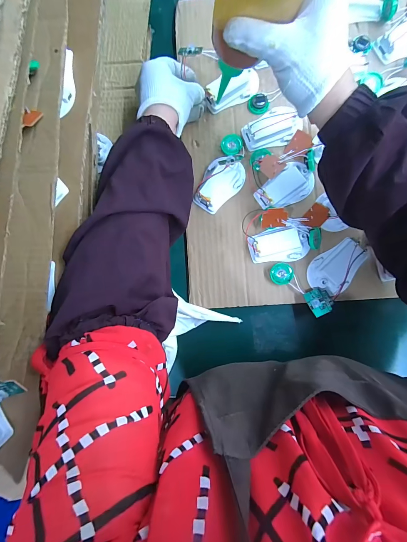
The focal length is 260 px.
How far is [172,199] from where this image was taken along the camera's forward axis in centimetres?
27.6

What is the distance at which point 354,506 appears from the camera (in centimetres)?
13.8

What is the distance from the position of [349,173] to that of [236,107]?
206mm

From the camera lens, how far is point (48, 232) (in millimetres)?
234

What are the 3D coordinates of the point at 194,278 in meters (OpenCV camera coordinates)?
(-0.012, 0.010, 0.355)

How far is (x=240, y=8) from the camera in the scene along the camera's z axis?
21.7cm

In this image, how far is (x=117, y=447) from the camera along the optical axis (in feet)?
0.52

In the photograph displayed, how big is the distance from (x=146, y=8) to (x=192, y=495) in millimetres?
540

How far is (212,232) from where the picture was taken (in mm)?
356

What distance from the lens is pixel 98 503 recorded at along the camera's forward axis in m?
0.14

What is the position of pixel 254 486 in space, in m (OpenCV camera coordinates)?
(0.032, 0.135, 0.163)

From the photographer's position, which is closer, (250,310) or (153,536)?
(153,536)

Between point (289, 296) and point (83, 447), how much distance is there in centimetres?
27.4

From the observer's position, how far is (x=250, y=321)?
348 millimetres

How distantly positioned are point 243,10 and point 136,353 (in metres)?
0.29

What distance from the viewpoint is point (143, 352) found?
0.21 metres

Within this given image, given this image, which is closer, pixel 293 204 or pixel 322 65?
pixel 322 65

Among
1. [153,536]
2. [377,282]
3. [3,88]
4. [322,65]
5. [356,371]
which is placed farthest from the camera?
[377,282]

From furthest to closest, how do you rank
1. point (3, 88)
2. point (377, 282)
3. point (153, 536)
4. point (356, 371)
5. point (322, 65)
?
point (377, 282) → point (356, 371) → point (322, 65) → point (3, 88) → point (153, 536)

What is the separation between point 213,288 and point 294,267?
111 mm

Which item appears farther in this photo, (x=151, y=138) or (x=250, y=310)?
(x=250, y=310)

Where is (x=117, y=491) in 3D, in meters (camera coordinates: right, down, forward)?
(-0.048, 0.124, 0.146)
